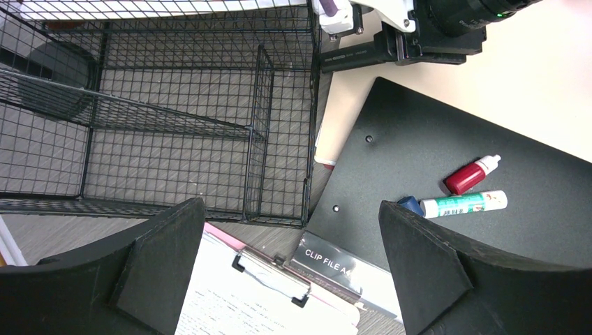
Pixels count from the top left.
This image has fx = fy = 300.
Prompt: Looking at the image, how far left or right of the fingertips is the little dark red bottle?
Response: Right: 181 mm

Prompt: In the direction the gripper is pointing, how far off is the little dark red bottle?
Response: 110 mm

